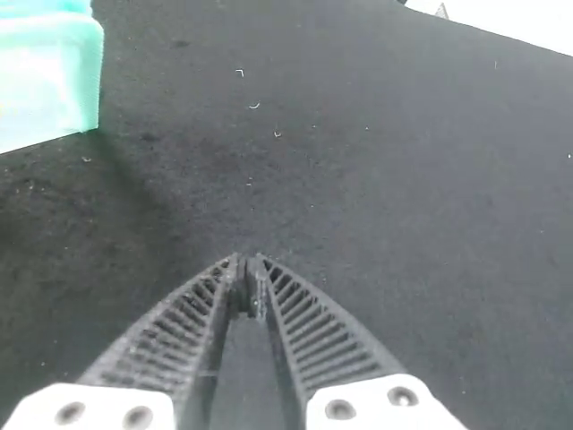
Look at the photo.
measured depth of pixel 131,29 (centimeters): 29.3
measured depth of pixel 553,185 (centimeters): 28.0
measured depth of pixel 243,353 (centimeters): 18.4
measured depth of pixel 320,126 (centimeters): 27.2
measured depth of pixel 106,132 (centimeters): 23.8
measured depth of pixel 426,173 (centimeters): 26.6
